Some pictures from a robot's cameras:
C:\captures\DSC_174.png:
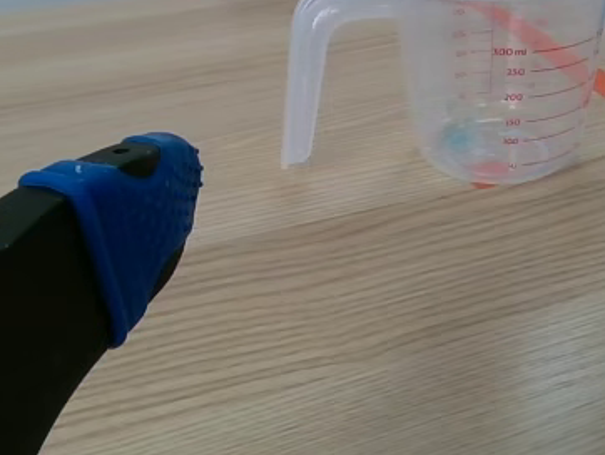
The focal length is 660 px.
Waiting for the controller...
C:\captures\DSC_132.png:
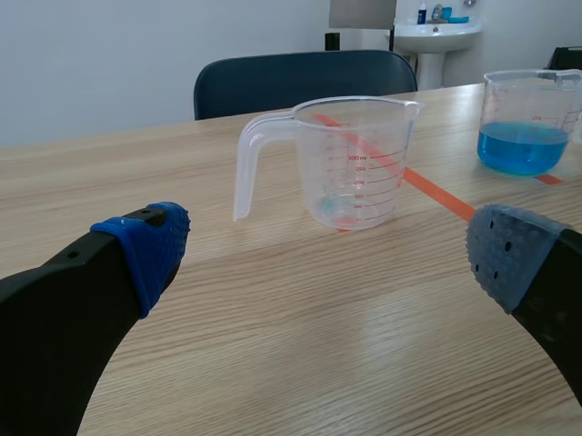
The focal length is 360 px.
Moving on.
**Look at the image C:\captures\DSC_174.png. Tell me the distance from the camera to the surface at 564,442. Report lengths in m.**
0.174 m.

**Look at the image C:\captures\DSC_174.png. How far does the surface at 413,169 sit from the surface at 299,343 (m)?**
0.112 m.

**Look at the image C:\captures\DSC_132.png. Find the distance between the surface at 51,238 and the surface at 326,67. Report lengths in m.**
0.589 m.

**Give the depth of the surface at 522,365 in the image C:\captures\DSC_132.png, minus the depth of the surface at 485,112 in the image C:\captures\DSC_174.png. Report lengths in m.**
-0.074 m.

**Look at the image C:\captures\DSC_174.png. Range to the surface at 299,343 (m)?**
0.218 m.

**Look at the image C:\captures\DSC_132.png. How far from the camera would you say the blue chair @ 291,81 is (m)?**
0.695 m.

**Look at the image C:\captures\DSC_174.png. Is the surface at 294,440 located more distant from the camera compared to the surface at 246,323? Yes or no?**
No.

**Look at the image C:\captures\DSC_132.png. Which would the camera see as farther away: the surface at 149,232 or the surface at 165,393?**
The surface at 165,393.

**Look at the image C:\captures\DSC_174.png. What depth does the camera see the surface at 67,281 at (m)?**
0.090 m.

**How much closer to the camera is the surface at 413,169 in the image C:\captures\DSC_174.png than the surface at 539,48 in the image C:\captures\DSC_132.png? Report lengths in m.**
1.792 m.

